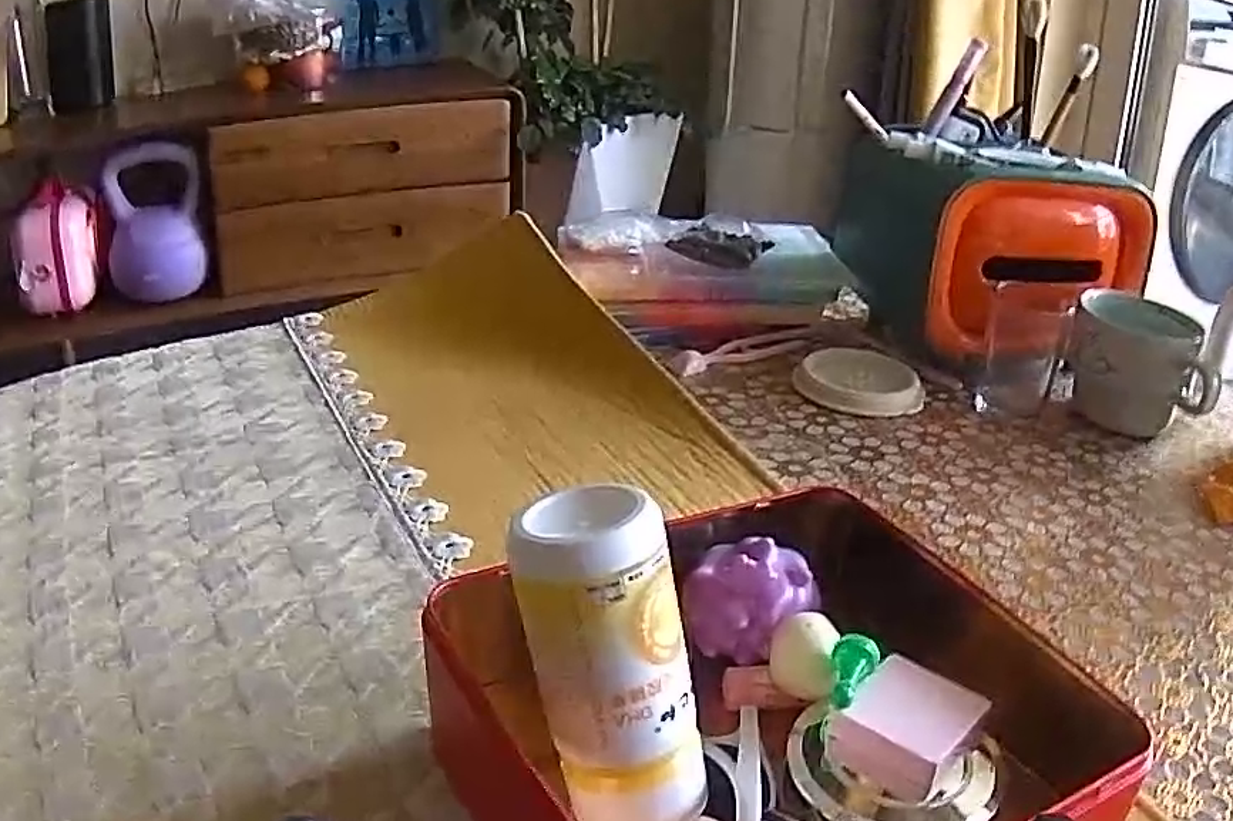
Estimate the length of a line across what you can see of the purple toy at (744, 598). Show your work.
Physical span ~ 3.8 cm
Endpoints: (702, 556), (775, 629)
Span in pixels = sqrt((775 - 702)**2 + (629 - 556)**2) = 103 px
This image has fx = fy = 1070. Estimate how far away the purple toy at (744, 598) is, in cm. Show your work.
Distance from the camera = focal length * physical span / span in pixels = 1070 * 3.8 / 103 = 39.5 cm
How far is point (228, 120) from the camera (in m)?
1.477
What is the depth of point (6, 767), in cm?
34.8
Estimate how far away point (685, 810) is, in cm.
32.2
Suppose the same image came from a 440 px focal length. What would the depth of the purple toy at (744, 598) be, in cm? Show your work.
Distance from the camera = focal length * physical span / span in pixels = 440 * 3.8 / 103 = 16.2 cm
